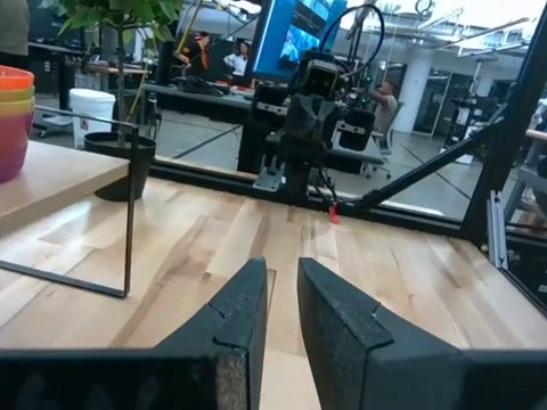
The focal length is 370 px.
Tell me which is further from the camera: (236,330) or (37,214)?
(37,214)

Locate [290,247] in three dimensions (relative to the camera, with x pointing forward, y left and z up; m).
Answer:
(0.574, -0.024, -0.066)

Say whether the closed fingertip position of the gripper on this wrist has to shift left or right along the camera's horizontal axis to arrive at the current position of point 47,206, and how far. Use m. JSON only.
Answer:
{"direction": "left", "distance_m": 0.148}

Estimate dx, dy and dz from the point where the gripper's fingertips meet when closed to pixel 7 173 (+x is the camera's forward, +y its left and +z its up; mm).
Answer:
(123, 180, 41)

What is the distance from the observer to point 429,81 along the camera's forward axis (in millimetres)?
4405

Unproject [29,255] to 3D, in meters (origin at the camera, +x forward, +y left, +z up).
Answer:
(0.418, 0.291, -0.060)

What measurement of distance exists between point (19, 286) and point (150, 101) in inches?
38.62

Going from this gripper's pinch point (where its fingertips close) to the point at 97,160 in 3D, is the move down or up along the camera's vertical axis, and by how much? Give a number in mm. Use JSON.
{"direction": "up", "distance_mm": 60}

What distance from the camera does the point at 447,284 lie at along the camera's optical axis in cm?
55.6

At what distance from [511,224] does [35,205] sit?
0.917 metres

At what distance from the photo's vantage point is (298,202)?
76.8 centimetres

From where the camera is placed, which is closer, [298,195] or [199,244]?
[199,244]

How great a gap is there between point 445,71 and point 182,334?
16.293 feet

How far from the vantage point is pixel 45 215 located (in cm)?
22.6

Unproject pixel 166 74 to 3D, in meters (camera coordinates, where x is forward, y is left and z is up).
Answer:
(1.244, 0.366, 0.447)

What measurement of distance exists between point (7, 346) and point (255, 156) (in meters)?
0.946

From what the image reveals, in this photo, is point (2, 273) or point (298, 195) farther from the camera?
point (298, 195)

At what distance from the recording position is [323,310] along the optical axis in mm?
80

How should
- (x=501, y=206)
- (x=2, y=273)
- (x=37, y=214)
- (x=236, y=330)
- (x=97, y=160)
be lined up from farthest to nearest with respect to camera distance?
(x=501, y=206)
(x=2, y=273)
(x=97, y=160)
(x=37, y=214)
(x=236, y=330)

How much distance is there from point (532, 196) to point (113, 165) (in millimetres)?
3667

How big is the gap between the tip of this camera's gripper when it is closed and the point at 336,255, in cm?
48.1

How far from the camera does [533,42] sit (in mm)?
640

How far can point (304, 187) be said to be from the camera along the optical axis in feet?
2.494

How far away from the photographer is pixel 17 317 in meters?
0.326

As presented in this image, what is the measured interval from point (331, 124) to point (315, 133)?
4.1 centimetres

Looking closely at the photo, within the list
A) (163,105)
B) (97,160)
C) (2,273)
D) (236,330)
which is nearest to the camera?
(236,330)

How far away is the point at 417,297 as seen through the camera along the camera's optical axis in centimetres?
50.1
